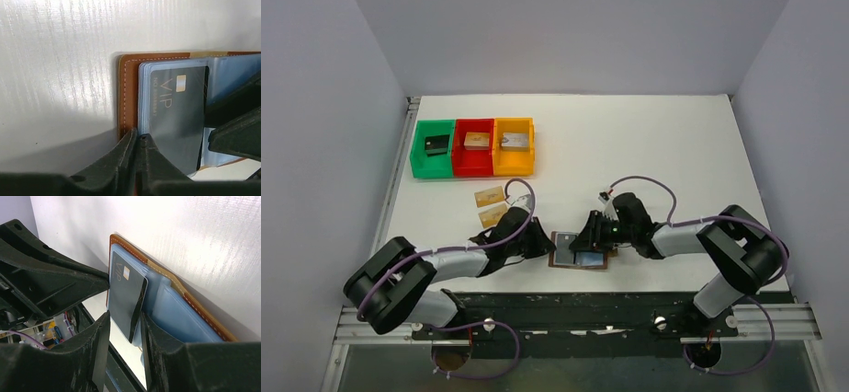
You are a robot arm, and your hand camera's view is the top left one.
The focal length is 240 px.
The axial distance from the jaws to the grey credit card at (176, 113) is 2.1 centimetres.
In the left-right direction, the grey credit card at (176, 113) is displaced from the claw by 2.6 centimetres to the right.
